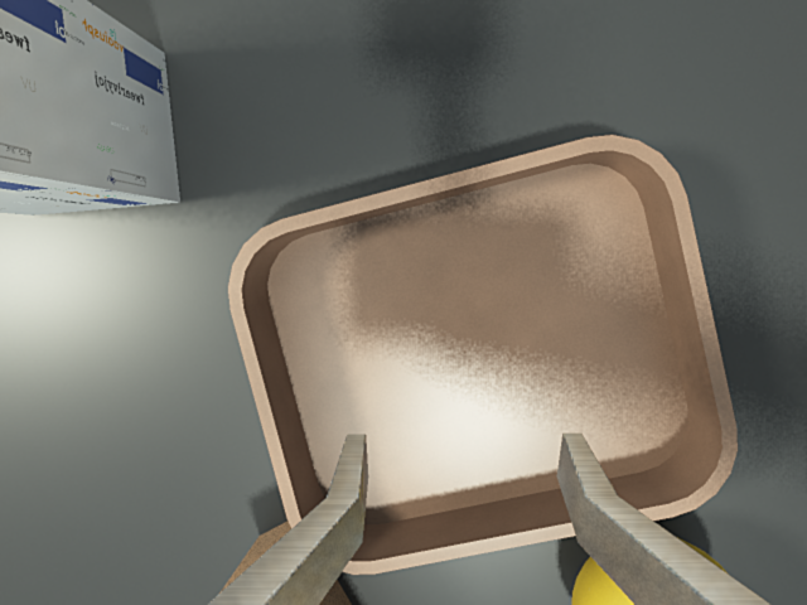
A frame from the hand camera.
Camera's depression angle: 83°
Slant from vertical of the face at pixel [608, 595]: 25°
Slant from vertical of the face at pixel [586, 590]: 7°
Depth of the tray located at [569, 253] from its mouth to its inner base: 3.2 cm
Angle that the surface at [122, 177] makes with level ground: 90°
